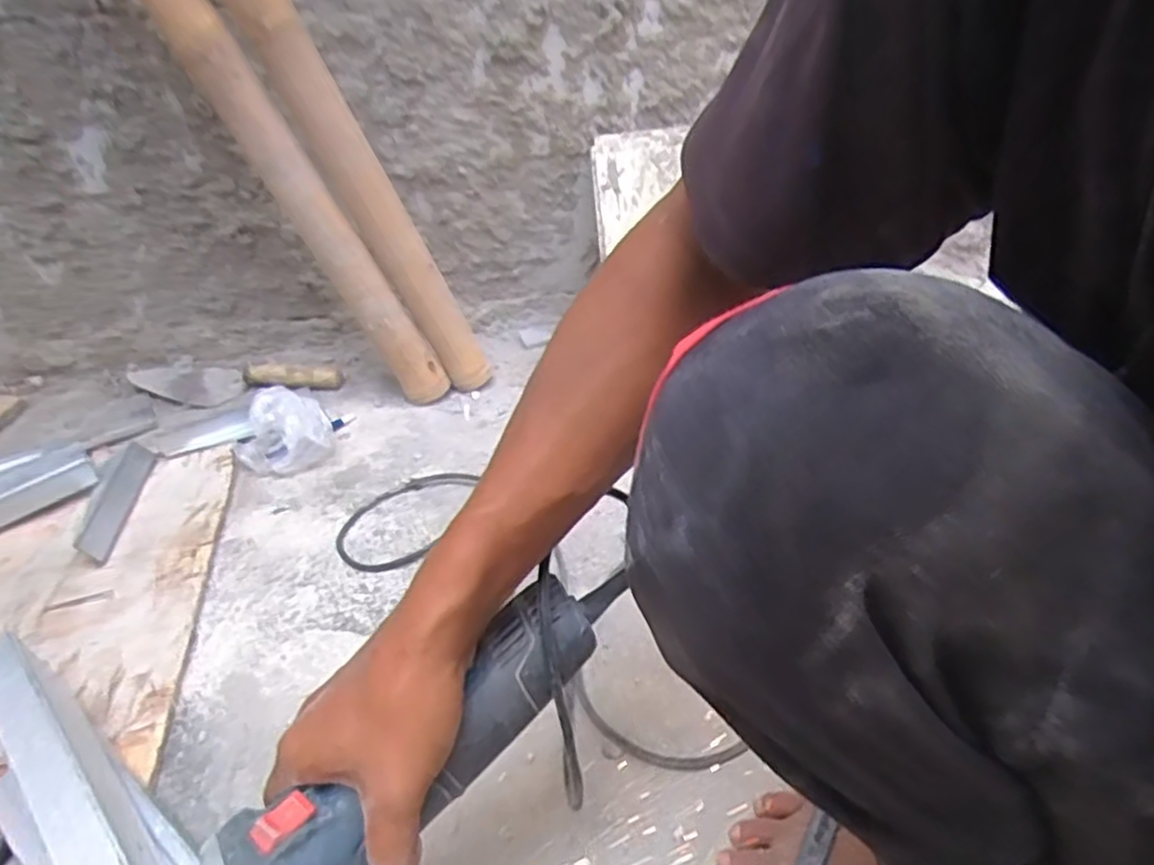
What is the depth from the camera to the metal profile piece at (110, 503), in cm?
81.4
